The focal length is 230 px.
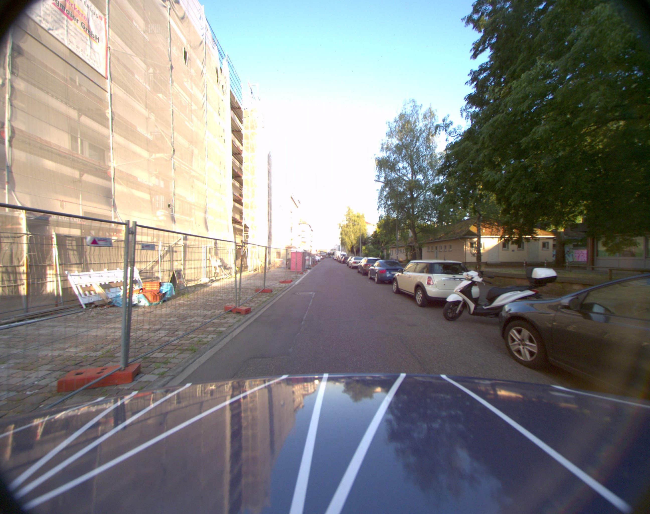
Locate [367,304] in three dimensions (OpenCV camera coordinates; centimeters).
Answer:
(139, 151, 778)

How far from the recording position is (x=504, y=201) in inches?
322

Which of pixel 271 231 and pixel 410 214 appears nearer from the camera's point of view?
pixel 410 214

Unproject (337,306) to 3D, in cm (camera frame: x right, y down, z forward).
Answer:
(36, 154, 750)

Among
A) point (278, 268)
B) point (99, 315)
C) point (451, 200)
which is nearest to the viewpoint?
point (99, 315)

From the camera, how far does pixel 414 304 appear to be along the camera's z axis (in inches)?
307

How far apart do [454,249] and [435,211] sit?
28.8 feet

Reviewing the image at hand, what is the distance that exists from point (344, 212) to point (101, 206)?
2496 inches

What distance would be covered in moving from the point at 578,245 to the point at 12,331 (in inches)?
1742

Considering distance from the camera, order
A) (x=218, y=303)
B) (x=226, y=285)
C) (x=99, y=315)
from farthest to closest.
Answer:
1. (x=226, y=285)
2. (x=218, y=303)
3. (x=99, y=315)

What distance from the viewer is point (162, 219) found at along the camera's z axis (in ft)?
37.8

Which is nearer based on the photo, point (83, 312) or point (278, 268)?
point (83, 312)

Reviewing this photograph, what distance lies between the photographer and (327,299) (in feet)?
28.6

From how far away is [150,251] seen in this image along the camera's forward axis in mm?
11197

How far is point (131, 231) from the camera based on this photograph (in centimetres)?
850

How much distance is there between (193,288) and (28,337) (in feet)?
20.6

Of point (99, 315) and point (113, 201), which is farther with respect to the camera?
point (113, 201)

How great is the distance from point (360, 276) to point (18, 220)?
1597cm

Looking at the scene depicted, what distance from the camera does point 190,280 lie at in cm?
1166

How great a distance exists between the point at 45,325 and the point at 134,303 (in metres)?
1.66

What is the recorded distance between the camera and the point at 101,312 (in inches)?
252

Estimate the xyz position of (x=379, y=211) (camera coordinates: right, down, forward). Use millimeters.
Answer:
(5759, -5212, 24637)

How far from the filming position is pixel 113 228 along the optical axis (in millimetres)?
7791
